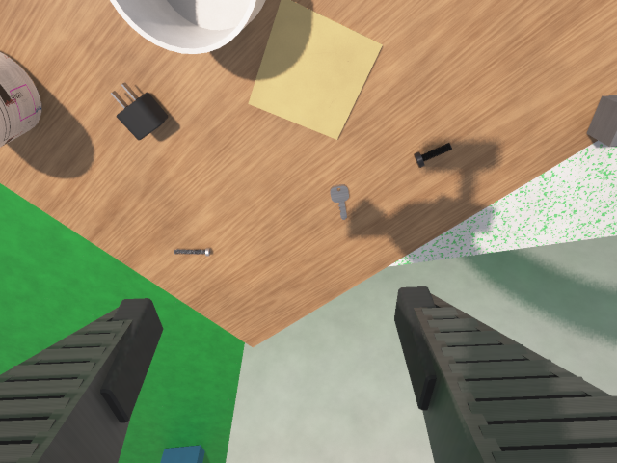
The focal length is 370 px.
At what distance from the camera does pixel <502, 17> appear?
roughly 29.2 cm
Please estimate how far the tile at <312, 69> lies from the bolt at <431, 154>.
roughly 13.5 cm
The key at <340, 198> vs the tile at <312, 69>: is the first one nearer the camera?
no
